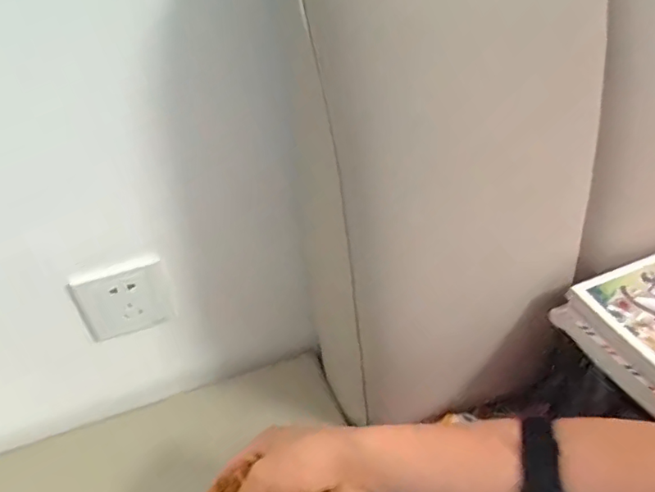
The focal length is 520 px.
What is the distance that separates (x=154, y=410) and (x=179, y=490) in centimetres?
10.4

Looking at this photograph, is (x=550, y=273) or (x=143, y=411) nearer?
(x=550, y=273)

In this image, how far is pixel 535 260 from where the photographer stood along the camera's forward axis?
0.50 m

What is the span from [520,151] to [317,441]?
11.23 inches

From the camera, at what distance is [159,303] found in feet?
1.83

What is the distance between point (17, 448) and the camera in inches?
24.57

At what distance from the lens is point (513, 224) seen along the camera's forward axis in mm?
493

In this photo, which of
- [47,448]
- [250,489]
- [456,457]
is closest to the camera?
[456,457]

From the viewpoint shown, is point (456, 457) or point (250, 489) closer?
point (456, 457)

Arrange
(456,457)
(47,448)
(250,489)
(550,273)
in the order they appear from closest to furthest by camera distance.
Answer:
(456,457) → (250,489) → (550,273) → (47,448)

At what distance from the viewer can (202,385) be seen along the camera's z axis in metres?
0.69

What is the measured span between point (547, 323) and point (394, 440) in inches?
7.72

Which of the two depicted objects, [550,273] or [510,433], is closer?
[510,433]

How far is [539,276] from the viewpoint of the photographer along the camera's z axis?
50.7 cm

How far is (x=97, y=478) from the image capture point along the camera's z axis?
64.3cm

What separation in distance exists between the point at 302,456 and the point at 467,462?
118mm

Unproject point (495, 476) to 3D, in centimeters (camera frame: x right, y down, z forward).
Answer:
(11.2, 15.3, 34.8)

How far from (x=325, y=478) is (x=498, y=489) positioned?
0.12 meters

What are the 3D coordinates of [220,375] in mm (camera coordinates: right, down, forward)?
(-139, 170, 687)

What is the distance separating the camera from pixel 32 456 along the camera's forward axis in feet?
2.06

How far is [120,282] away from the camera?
20.69 inches

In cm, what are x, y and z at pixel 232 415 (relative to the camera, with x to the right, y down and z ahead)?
(-12.4, 22.1, 68.5)

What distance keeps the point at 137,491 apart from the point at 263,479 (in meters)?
0.35
